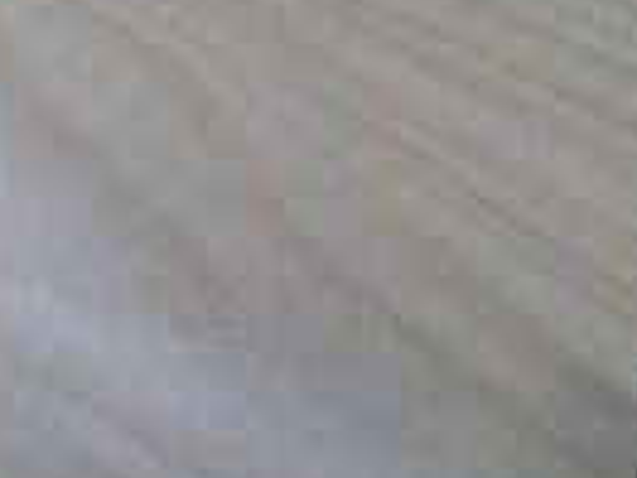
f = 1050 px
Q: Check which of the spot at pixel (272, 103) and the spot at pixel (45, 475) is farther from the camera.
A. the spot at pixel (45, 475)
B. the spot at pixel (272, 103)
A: B. the spot at pixel (272, 103)
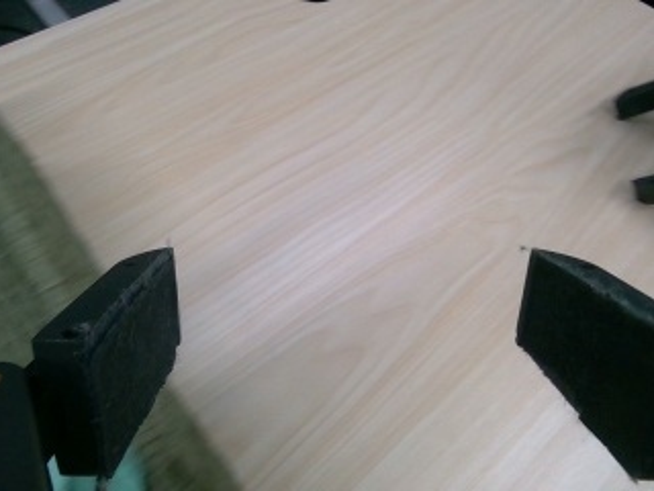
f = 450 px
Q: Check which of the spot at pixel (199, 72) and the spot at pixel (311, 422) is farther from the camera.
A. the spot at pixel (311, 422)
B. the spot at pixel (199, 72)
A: B. the spot at pixel (199, 72)
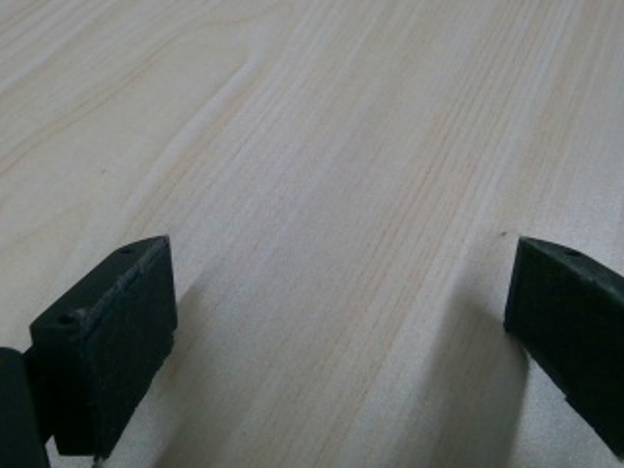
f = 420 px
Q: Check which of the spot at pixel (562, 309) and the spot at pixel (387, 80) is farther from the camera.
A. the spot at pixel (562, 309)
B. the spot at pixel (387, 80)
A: B. the spot at pixel (387, 80)
